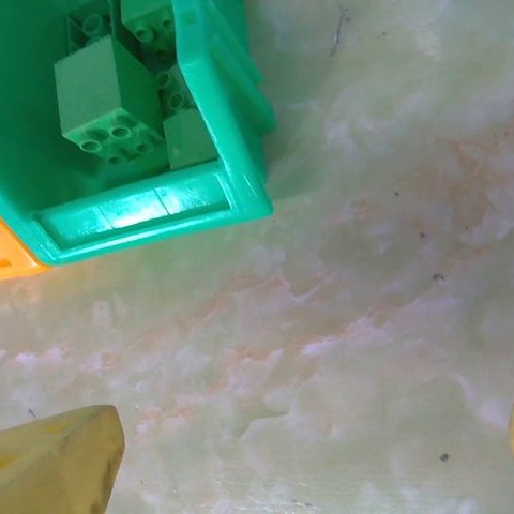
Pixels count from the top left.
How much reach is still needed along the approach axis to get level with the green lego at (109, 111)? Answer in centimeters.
11.2
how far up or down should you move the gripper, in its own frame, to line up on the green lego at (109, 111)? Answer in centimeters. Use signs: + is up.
5.5
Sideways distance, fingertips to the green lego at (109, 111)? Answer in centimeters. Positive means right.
-8.4
